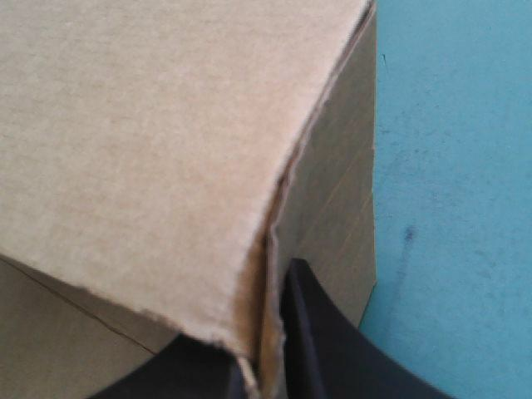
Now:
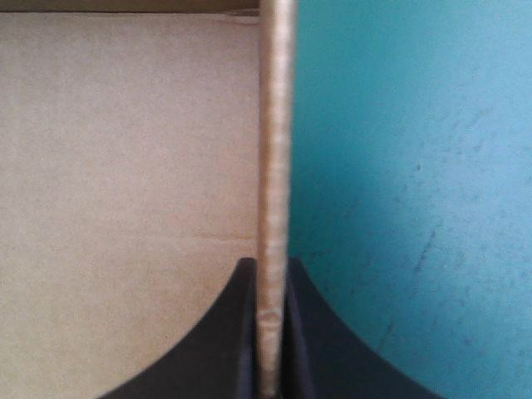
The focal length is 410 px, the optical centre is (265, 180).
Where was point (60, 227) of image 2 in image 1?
out of view
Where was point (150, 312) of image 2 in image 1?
out of view
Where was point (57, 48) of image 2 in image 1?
out of view
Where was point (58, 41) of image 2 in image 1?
out of view
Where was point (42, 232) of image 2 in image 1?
out of view
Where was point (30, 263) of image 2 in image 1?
out of view
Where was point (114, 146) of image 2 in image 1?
out of view
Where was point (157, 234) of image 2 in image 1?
out of view
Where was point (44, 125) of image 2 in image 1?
out of view
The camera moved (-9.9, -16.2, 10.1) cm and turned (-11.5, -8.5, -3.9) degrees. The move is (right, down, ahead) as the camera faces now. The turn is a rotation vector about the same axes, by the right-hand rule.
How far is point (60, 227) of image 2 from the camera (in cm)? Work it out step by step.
Same point in image 1: out of view, so can't triangulate
Depth by eye: about 19.6 cm
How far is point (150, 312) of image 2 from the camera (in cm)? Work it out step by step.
Same point in image 1: out of view, so can't triangulate
Depth by eye: about 19.5 cm
